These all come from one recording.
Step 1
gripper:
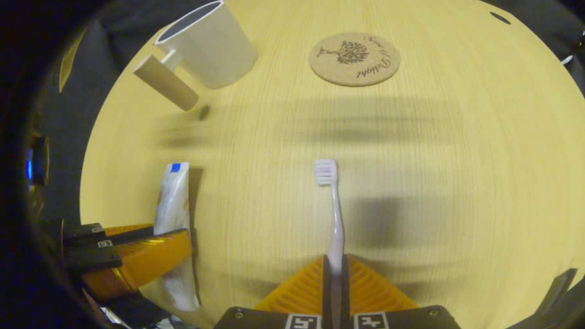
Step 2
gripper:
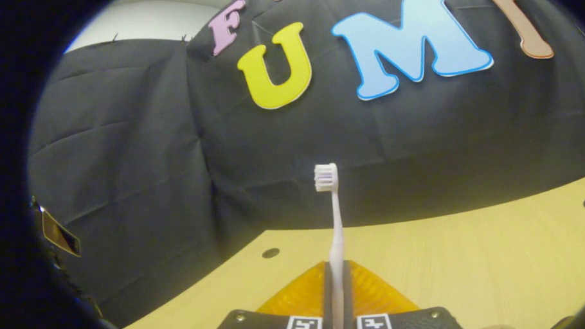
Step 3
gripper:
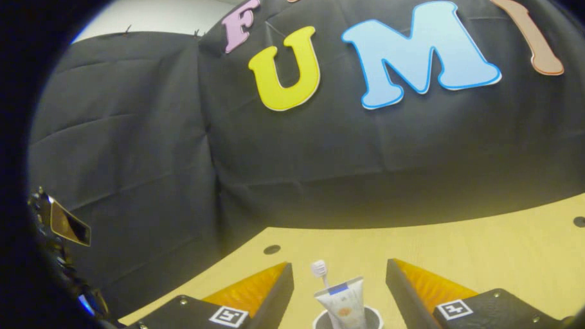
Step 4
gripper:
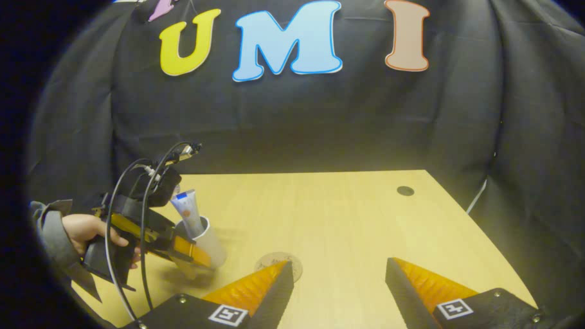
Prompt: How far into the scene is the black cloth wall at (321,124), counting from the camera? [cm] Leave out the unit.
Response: 60.3

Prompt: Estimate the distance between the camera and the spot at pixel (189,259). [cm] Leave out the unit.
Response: 23.7

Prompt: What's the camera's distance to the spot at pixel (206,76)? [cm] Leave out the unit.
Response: 60.3

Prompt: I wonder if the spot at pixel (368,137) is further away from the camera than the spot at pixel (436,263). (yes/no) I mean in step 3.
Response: yes

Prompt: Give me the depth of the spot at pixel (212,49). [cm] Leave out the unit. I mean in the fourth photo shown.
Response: 56.1

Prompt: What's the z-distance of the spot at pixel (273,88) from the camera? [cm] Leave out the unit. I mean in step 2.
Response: 60.9

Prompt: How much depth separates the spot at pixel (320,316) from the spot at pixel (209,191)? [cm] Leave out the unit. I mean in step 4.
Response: 40.1

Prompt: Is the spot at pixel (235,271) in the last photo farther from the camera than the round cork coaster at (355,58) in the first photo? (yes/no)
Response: yes

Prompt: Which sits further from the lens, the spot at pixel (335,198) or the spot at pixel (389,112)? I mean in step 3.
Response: spot at pixel (335,198)

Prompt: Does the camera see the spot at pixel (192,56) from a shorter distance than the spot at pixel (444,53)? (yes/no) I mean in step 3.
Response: no

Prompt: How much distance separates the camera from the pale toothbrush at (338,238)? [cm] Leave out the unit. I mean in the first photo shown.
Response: 13.0

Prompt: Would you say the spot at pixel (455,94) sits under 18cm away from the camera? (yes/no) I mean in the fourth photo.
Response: no

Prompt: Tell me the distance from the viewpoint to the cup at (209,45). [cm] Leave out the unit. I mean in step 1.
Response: 13.9

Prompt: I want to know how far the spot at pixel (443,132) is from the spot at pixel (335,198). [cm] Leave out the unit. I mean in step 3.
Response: 36.0

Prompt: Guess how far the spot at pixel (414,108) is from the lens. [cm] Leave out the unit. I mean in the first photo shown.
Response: 13.9

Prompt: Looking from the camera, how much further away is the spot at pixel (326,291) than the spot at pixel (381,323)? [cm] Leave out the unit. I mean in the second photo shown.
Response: 3.9

